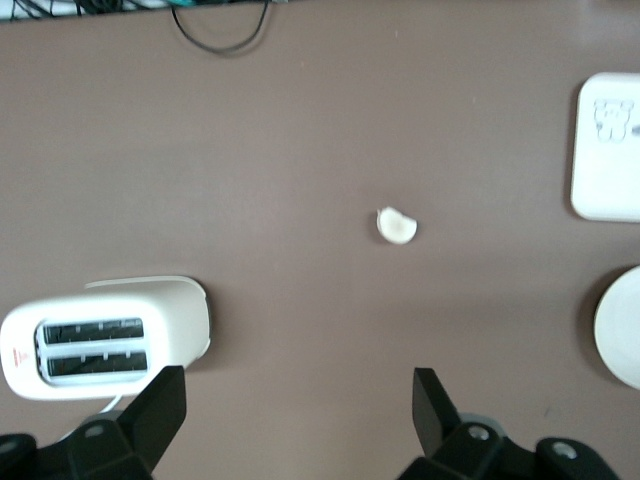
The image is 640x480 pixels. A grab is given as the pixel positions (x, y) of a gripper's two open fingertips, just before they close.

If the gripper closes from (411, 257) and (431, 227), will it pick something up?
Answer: No

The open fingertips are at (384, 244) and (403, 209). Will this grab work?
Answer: Yes

